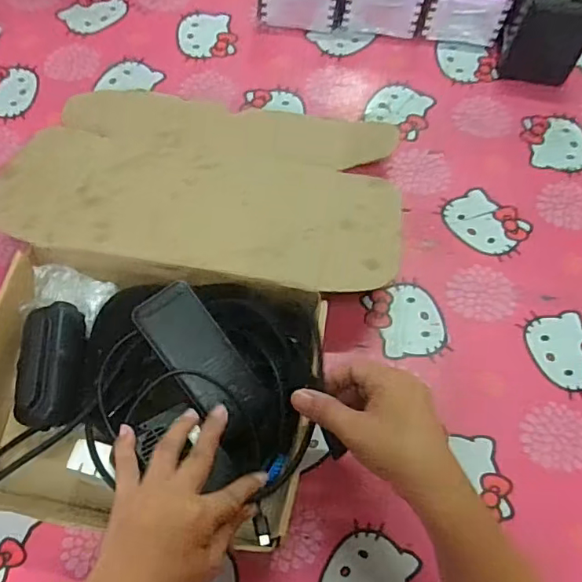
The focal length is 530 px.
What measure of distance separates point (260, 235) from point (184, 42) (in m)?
0.322

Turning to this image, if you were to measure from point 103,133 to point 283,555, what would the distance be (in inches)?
19.20

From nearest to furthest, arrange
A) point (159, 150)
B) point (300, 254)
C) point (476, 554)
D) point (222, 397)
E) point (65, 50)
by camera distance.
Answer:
point (476, 554)
point (222, 397)
point (300, 254)
point (159, 150)
point (65, 50)

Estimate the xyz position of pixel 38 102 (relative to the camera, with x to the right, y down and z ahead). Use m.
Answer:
(-0.299, -0.217, 0.657)

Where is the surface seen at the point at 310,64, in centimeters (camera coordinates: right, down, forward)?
(2.0, -26.4, 69.9)

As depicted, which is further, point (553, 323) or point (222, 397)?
point (553, 323)

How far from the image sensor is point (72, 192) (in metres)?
0.539

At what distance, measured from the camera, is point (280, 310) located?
0.461 meters

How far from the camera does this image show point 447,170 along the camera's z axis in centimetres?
62.8

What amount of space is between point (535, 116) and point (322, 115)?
0.242 meters

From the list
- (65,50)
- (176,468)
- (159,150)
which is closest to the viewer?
(176,468)

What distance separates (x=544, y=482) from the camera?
45.6 centimetres

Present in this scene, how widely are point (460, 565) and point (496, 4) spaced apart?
630mm

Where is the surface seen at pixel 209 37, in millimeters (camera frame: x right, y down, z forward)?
(-104, -304, 715)

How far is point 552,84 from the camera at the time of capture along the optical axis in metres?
0.688

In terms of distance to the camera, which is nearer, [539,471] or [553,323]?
[539,471]

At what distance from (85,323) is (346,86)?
420mm

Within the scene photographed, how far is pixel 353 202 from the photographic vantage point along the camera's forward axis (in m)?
0.565

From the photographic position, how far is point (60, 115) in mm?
639

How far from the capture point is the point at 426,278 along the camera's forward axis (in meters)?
0.556

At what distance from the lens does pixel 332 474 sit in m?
0.457

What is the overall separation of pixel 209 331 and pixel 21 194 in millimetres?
239
